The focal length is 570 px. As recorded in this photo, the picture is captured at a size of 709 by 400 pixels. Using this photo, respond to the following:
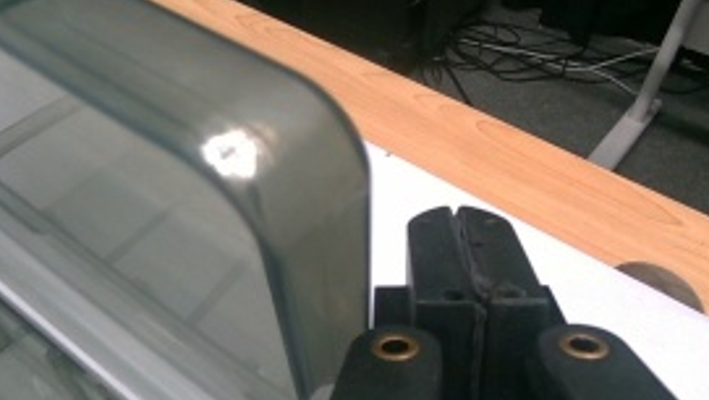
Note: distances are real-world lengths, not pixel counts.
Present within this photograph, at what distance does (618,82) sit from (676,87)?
184mm

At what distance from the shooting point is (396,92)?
38.9 cm

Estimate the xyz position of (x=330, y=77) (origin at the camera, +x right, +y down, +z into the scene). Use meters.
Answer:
(-0.015, -0.084, 0.398)

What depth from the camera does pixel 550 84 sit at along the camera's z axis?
160.8cm

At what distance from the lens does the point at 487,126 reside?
14.43 inches

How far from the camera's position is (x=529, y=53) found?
1715 mm

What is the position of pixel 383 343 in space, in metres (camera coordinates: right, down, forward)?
(0.004, 0.018, 0.071)

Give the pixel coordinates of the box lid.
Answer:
[231,147]

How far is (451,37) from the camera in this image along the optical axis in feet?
5.675

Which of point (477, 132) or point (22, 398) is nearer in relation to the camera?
point (22, 398)

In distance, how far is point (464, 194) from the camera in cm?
28.6

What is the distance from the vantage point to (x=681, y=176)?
134.1 centimetres

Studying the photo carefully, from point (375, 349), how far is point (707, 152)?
5.381 ft

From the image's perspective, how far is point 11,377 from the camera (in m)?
0.206

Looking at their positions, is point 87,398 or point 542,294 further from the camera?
point 87,398

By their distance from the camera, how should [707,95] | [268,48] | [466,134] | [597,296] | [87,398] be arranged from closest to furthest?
[87,398], [597,296], [466,134], [268,48], [707,95]

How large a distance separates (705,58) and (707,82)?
0.263ft

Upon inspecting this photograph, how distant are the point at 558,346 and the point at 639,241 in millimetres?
264
